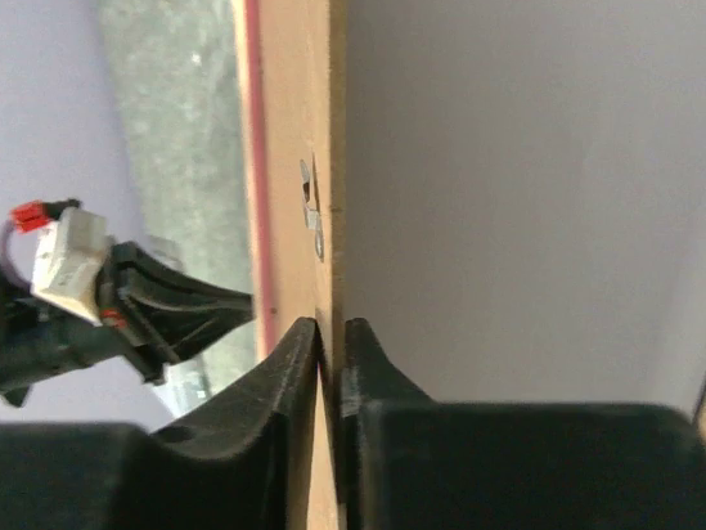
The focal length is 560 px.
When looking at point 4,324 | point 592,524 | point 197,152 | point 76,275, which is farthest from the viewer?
point 197,152

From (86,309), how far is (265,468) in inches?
12.81

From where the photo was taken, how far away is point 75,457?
33 millimetres

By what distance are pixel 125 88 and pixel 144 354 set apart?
1.351 feet

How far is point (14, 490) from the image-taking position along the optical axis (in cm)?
3.1

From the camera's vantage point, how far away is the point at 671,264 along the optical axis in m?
0.186

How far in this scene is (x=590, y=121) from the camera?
0.197 meters

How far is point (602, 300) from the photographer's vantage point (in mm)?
211

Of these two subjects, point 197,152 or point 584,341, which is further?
point 197,152

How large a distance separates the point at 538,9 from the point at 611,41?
0.105ft

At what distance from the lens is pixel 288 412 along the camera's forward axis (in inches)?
3.65

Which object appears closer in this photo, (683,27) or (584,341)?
(683,27)

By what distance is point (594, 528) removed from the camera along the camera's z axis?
0.097 feet

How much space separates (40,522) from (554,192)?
0.701 feet

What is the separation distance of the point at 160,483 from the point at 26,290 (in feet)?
1.372

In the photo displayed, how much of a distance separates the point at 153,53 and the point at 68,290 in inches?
12.85

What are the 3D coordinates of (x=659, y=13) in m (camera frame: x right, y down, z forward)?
(0.095, -0.078, 0.170)

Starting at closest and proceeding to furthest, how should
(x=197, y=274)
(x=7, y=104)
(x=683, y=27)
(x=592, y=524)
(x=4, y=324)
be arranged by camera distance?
(x=592, y=524), (x=683, y=27), (x=4, y=324), (x=197, y=274), (x=7, y=104)

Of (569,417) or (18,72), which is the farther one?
(18,72)

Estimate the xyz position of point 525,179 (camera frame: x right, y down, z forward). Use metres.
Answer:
(0.070, -0.035, 0.225)

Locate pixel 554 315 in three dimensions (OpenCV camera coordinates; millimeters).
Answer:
(84, 21, 230)

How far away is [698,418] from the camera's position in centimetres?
19.2

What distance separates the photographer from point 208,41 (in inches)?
17.59
